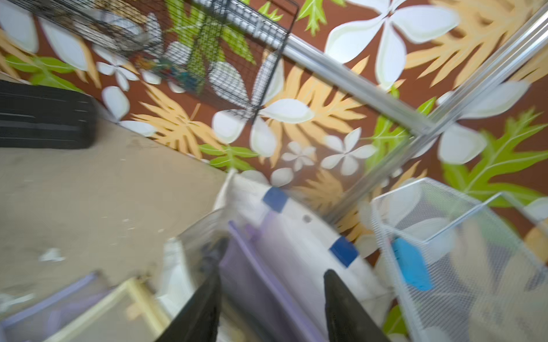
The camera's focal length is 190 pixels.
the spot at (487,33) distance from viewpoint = 345 millimetres
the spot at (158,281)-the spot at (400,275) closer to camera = The spot at (400,275)
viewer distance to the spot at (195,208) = 498 millimetres
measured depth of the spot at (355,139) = 509 millimetres
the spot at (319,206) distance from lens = 687 millimetres
